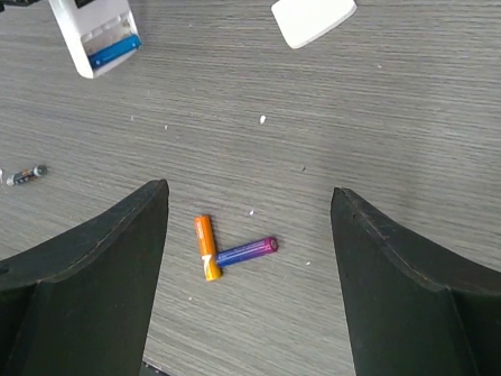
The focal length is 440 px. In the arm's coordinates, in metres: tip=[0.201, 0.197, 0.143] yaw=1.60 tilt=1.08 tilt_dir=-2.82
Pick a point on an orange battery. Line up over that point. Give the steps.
Orange battery: at (203, 225)
Where the gripper would land: (354, 199)
Gap right in the image ≈ -0.102 m
Gap up in the image ≈ -0.018 m
Image right, in the arm's axes = (cos(yaw), sin(yaw)) = (cos(1.60), sin(1.60)) = (-0.029, 1.000)
Image up, in the arm's axes = (-sin(yaw), cos(yaw)) = (-1.000, -0.029)
Move = gap right * image right + gap up * image up = -0.102 * (-0.029, 1.000) + (-0.018) * (-1.000, -0.029) = (0.021, -0.101) m
New position = tip + move = (0.201, 0.197) + (0.021, -0.101) = (0.222, 0.096) m
Distance to move = sqrt(0.021^2 + (-0.101)^2) = 0.103 m
Already lined up (within 0.02 m)? 0.103 >= 0.02, so no
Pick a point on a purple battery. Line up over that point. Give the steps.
Purple battery: at (262, 247)
Where the gripper would land: (354, 199)
Gap right in the image ≈ -0.056 m
Gap up in the image ≈ -0.030 m
Image right, in the arm's axes = (cos(yaw), sin(yaw)) = (cos(1.60), sin(1.60)) = (-0.029, 1.000)
Image up, in the arm's axes = (-sin(yaw), cos(yaw)) = (-1.000, -0.029)
Move = gap right * image right + gap up * image up = -0.056 * (-0.029, 1.000) + (-0.030) * (-1.000, -0.029) = (0.032, -0.055) m
New position = tip + move = (0.201, 0.197) + (0.032, -0.055) = (0.233, 0.142) m
Distance to move = sqrt(0.032^2 + (-0.055)^2) = 0.064 m
Already lined up (within 0.02 m)? 0.064 >= 0.02, so no
